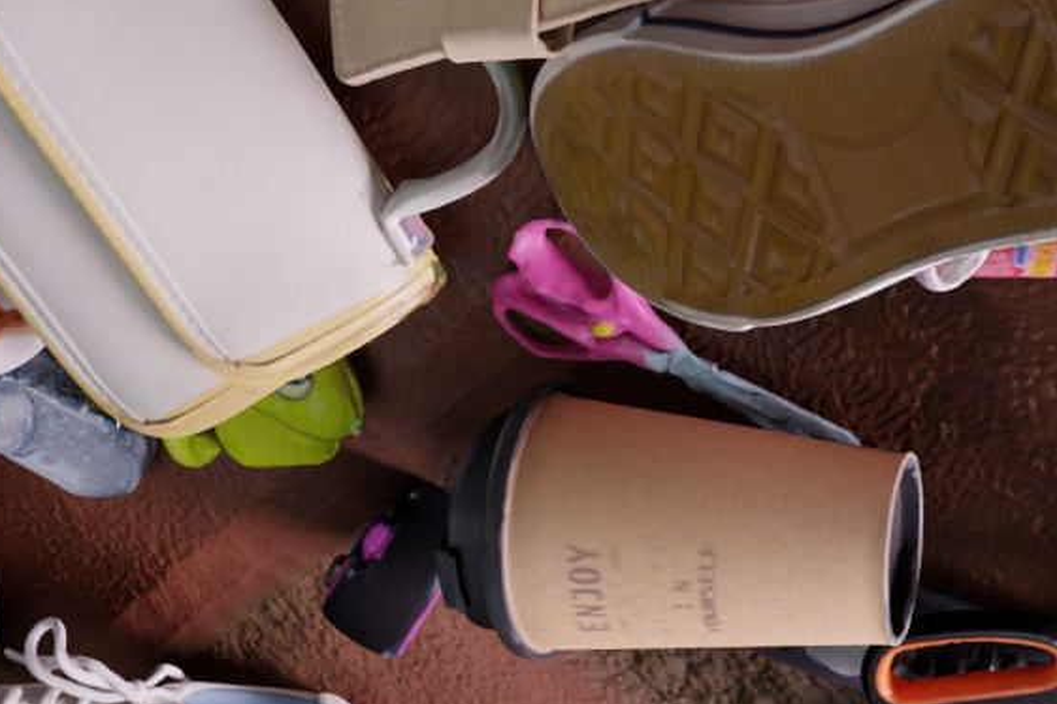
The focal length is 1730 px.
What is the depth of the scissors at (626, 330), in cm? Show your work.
Opposite edges: (531, 221), (830, 441)
Real size across the view ~ 12.2 cm
Size in pixels = sqrt((830 - 531)**2 + (441 - 221)**2) = 371 px
Distance = focal length * real size / size in pixels = 1730 * 12.2 / 371 = 56.9 cm
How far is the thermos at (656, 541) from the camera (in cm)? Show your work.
Opposite edges: (451, 526), (923, 526)
Real size across the view ~ 15.3 cm
Size in pixels = 923 - 451 = 472 px
Distance = focal length * real size / size in pixels = 1730 * 15.3 / 472 = 56.1 cm
